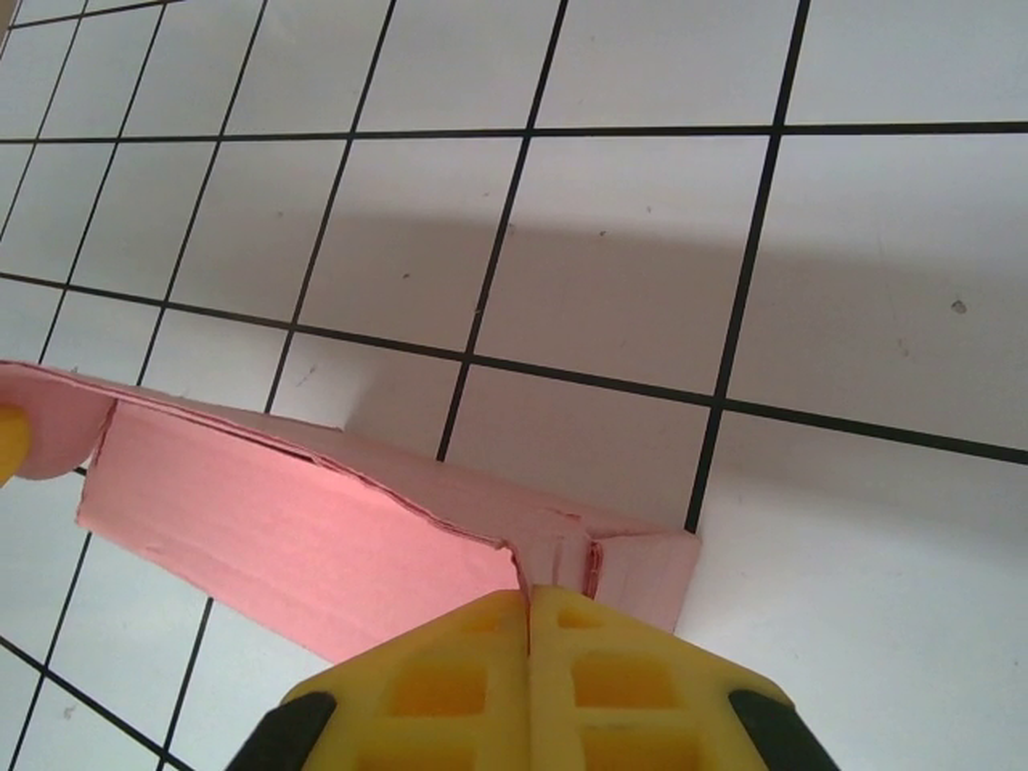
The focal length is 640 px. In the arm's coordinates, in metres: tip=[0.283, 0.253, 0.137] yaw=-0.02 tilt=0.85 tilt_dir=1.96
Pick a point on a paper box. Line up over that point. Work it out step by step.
Paper box: pixel (307, 514)
Where the gripper would land: (683, 603)
Error right in the picture: about -0.064 m
Error up in the picture: about 0.023 m
Picture right, in the arm's axes = (cos(yaw), sin(yaw)) = (cos(-0.02), sin(-0.02)) = (1.000, -0.020)
Picture up, in the arm's axes = (-sin(yaw), cos(yaw)) = (0.020, 1.000)
Move = error right * picture right + error up * picture up = -0.064 * (1.000, -0.020) + 0.023 * (0.020, 1.000) = (-0.064, 0.024) m
Target = tip + move = (0.283, 0.253) + (-0.064, 0.024) = (0.219, 0.277) m
Length of the move = sqrt((-0.064)^2 + 0.024^2) = 0.068 m
Lined up to begin with (within 0.02 m)? 0.068 >= 0.02, so no
